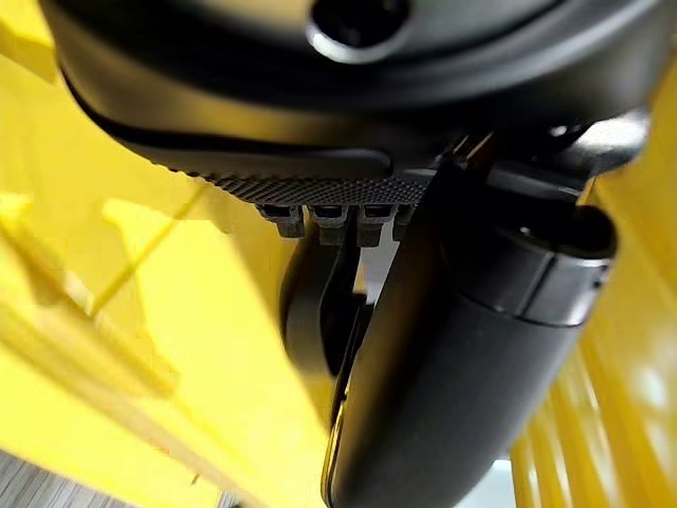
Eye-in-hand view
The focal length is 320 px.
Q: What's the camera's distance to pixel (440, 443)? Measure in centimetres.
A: approx. 8 cm
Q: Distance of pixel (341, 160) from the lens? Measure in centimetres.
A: approx. 6 cm
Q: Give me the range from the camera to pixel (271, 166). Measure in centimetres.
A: approx. 7 cm
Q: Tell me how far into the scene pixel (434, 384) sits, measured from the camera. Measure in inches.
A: approx. 3 in
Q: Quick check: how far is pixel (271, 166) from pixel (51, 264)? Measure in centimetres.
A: approx. 12 cm
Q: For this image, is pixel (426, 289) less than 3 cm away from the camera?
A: no
